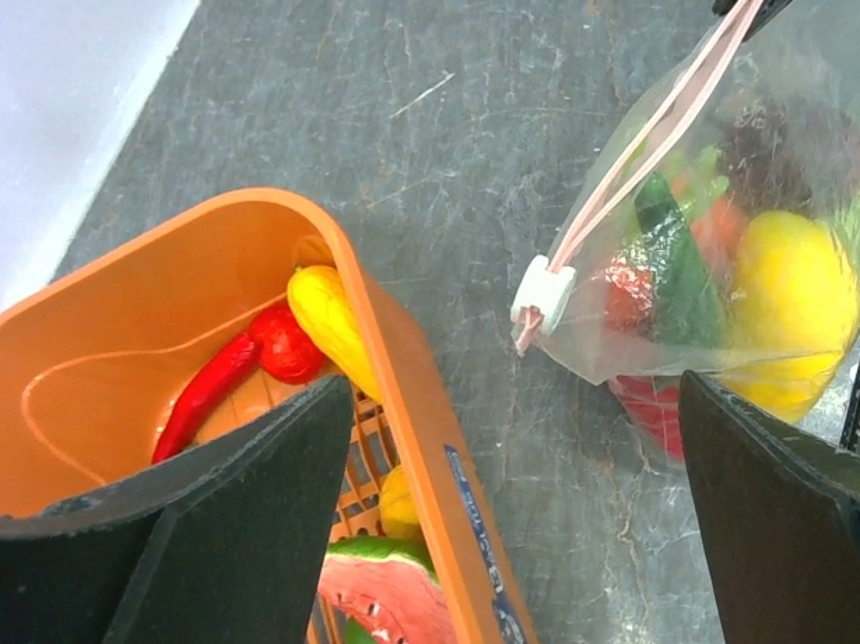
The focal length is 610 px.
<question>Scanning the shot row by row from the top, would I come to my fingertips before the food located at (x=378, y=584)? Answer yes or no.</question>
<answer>Yes.</answer>
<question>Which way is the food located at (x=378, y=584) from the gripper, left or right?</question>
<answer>For the food located at (x=378, y=584), it's left.</answer>
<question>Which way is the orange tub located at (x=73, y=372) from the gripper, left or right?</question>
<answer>For the orange tub located at (x=73, y=372), it's left.</answer>
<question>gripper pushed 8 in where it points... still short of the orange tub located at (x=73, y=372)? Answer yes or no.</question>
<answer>no</answer>
